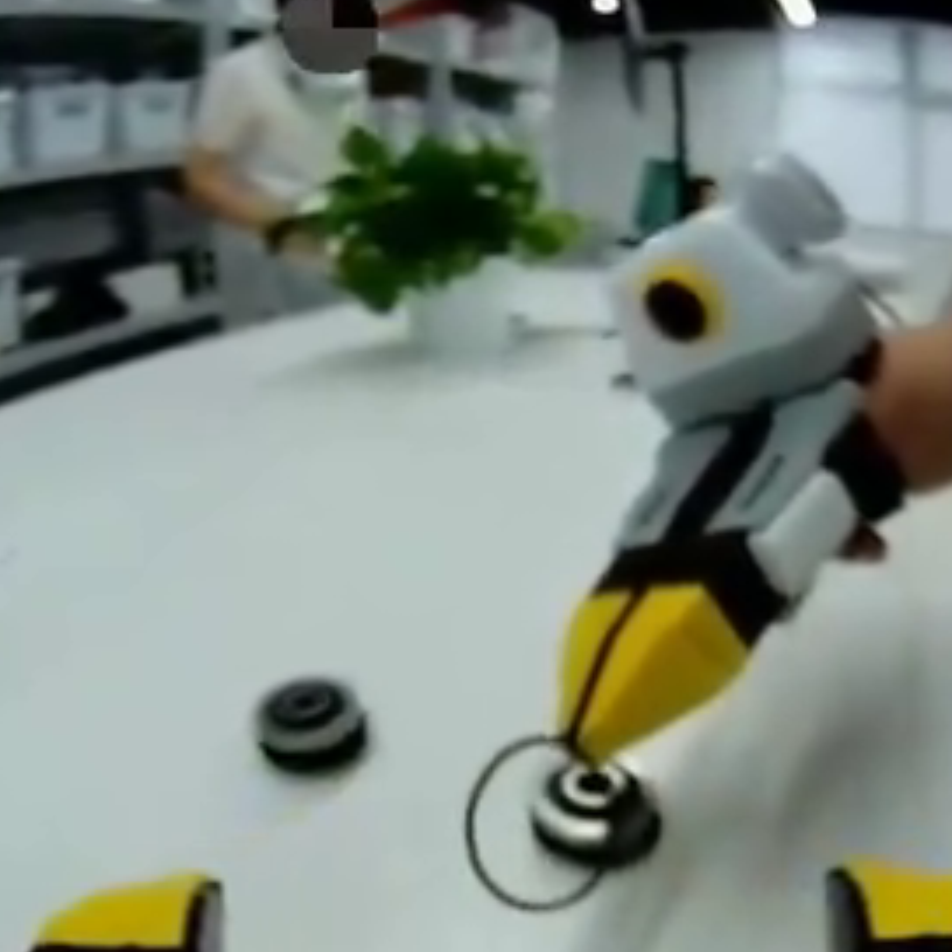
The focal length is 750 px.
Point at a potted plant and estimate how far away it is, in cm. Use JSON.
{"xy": [428, 222], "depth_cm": 82.6}
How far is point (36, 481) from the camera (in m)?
0.59
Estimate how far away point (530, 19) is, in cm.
397.5
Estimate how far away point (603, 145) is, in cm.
477.1
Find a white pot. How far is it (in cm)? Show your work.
Pixel: (460, 323)
Endpoints: (407, 322), (511, 307)
Span in the image = sqrt((511 - 407)^2 + (322 - 307)^2) = 105 px
Actual span: about 13.5 cm
Distance from the camera = focal length * actual span / span in the image = 750 * 13.5 / 105 = 96.4 cm
